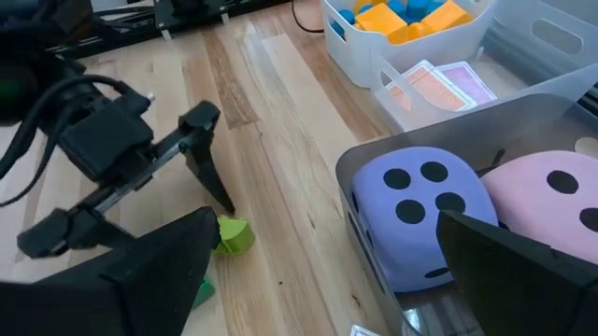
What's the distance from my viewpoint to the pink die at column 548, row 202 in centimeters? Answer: 18.2
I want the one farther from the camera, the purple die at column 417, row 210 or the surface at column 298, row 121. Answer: surface at column 298, row 121
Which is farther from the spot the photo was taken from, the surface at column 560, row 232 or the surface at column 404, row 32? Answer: surface at column 404, row 32
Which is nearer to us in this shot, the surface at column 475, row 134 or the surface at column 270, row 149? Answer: surface at column 475, row 134
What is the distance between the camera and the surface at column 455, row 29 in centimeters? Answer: 35.1
